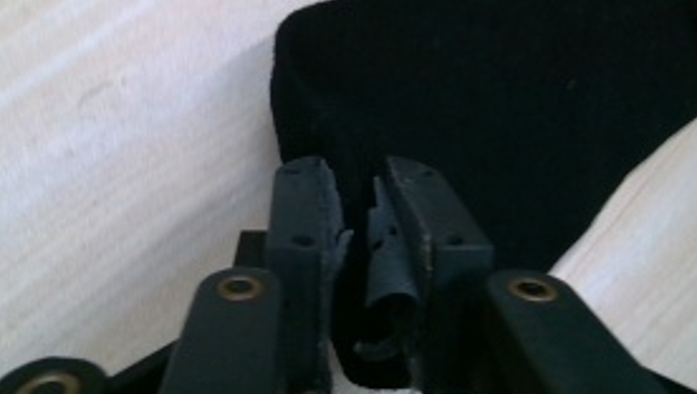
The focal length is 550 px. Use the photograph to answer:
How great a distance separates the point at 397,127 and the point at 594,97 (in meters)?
0.060

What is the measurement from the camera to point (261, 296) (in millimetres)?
69

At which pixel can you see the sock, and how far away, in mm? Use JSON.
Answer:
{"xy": [554, 64], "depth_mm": 152}

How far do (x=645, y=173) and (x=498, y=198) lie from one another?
2.09 inches

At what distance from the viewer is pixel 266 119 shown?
13.0 cm

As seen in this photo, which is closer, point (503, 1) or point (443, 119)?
point (443, 119)

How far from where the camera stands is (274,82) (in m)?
0.127

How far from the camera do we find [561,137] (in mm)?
144

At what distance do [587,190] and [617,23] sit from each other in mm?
59

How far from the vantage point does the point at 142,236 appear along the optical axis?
11.7 centimetres

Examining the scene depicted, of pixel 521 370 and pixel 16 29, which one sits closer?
pixel 521 370

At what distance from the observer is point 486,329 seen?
0.240 feet

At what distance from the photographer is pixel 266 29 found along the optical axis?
0.458ft

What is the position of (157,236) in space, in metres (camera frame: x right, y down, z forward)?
(-0.042, 0.009, 0.118)

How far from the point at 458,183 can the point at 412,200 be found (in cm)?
4.3

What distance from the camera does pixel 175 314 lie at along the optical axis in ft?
0.377

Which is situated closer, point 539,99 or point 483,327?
point 483,327

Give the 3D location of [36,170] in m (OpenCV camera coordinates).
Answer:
(-0.069, -0.006, 0.115)
